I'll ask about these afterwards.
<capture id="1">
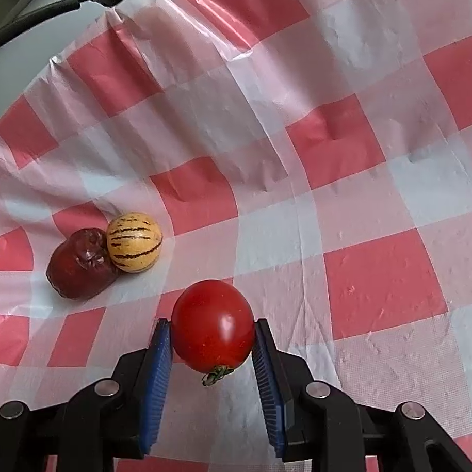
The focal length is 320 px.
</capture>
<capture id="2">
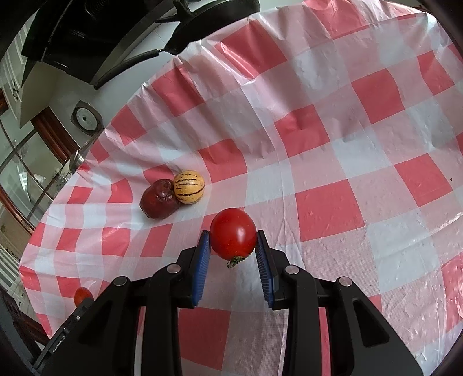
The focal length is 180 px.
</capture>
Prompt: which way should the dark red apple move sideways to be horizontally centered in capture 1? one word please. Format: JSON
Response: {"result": "right"}

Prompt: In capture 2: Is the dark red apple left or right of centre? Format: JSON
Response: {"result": "left"}

